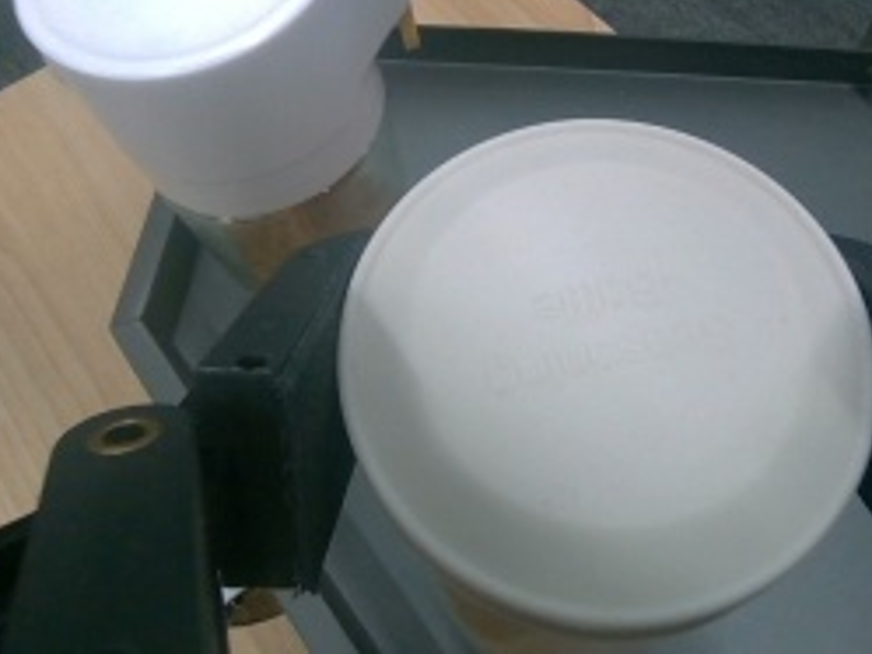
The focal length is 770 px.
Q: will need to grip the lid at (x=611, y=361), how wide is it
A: 2.3in
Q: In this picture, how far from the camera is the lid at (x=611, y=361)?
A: 3.3in
